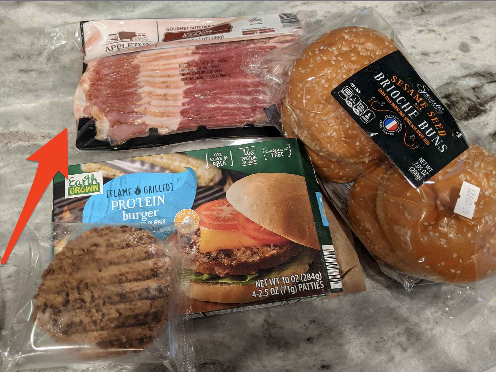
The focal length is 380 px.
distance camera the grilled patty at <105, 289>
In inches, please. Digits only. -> 9.1
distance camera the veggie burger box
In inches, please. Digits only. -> 10.7
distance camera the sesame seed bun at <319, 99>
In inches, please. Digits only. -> 10.2
